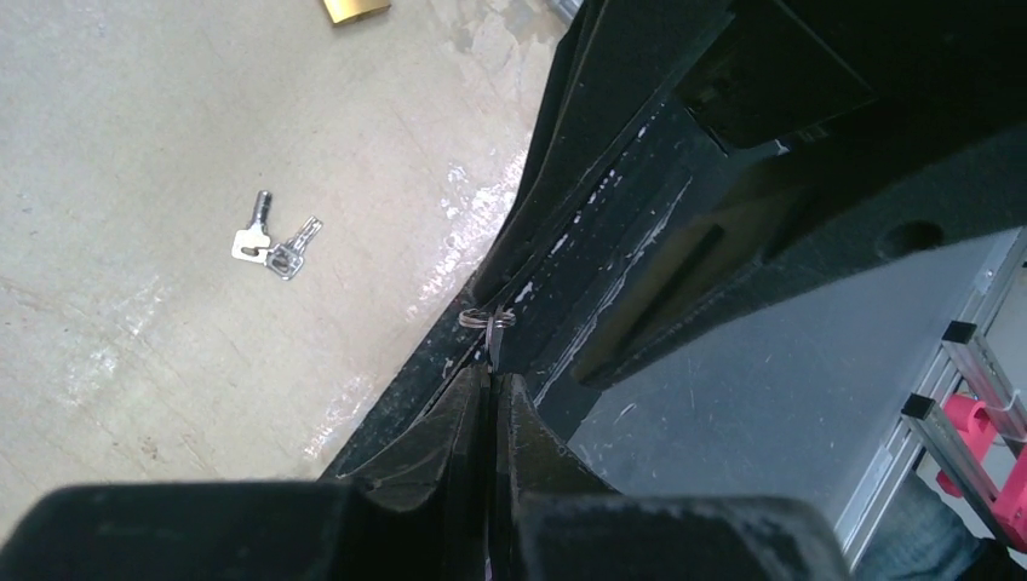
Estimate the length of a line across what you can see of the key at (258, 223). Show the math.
Actual span: about 4.2 cm
Endpoints: (246, 260), (269, 192)
Span in pixels = sqrt((269 - 246)^2 + (260 - 192)^2) = 72 px
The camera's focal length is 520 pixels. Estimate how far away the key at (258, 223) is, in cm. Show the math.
Depth = focal length * actual span / span in pixels = 520 * 4.2 / 72 = 30.3 cm
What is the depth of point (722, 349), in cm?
48.3
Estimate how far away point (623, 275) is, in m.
0.418
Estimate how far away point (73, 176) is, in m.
0.262
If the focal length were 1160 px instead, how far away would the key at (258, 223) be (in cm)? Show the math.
Depth = focal length * actual span / span in pixels = 1160 * 4.2 / 72 = 67.7 cm
